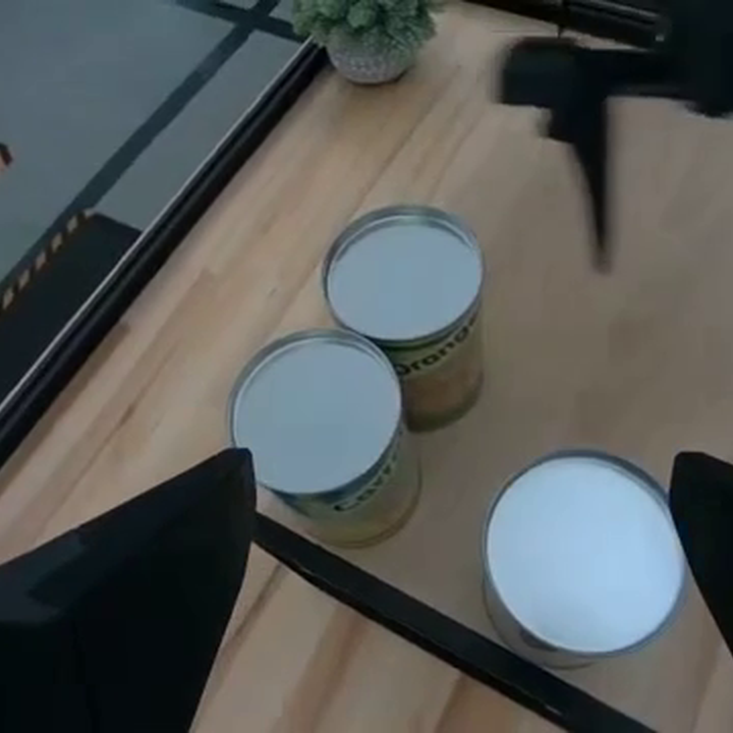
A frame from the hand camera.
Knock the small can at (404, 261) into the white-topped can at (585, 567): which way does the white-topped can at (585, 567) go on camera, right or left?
Right.
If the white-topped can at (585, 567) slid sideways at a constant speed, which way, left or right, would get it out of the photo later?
Left.
